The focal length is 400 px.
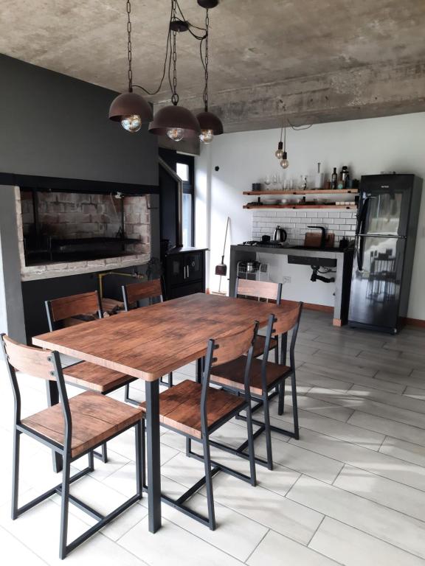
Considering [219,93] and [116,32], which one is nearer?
[116,32]

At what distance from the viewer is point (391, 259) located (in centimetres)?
460

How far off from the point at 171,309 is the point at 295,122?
3.48 meters

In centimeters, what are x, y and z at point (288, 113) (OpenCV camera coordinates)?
(81, -180, 429)

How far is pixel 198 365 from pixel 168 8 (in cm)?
240

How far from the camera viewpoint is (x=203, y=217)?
688 centimetres

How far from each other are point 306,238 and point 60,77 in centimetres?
359

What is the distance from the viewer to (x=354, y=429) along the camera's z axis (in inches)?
107

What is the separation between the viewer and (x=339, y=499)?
206 centimetres

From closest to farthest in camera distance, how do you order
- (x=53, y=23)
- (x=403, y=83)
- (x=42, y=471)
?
(x=42, y=471), (x=53, y=23), (x=403, y=83)

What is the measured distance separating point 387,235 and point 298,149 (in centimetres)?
195

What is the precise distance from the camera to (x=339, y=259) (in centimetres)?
501

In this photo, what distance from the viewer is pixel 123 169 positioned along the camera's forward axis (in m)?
4.50

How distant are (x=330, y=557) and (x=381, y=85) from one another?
12.4ft

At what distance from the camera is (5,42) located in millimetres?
3104

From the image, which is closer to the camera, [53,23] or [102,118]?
[53,23]

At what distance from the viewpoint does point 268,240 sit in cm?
598

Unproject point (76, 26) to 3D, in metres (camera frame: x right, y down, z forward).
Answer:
(-0.97, -1.83, 2.87)

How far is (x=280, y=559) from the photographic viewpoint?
169cm

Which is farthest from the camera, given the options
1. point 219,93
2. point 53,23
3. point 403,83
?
point 219,93

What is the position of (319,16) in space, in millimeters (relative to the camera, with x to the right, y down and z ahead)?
(719, -1785, 2697)

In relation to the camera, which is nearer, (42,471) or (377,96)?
(42,471)

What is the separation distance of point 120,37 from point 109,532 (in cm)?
324
